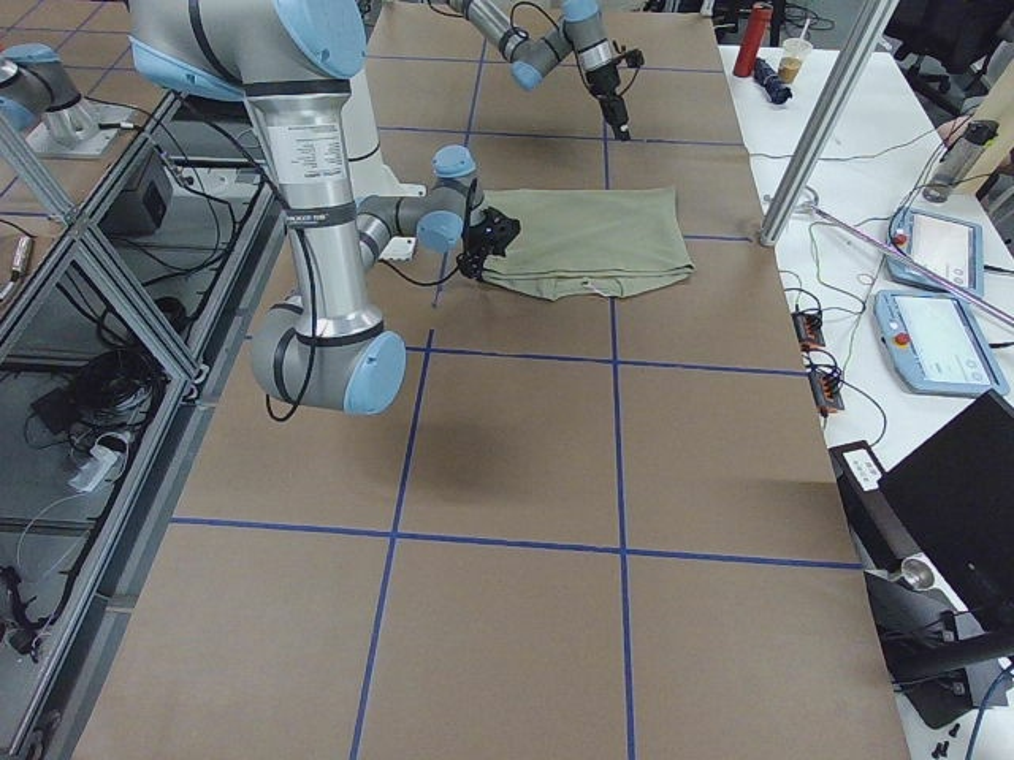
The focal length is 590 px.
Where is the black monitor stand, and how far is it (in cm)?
(940, 659), 89.7 cm
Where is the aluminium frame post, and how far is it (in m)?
(872, 26), 1.016 m
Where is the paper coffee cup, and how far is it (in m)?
(794, 49), 2.006 m
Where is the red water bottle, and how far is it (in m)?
(758, 26), 1.943 m
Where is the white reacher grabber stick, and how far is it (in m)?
(807, 206), 1.675 m
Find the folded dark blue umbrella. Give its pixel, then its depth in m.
(777, 91), 1.967 m
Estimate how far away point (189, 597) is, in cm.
95.9
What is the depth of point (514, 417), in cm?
115.7
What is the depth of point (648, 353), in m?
1.247
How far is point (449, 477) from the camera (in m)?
1.085
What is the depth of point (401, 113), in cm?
176.9
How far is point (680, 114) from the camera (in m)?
1.781
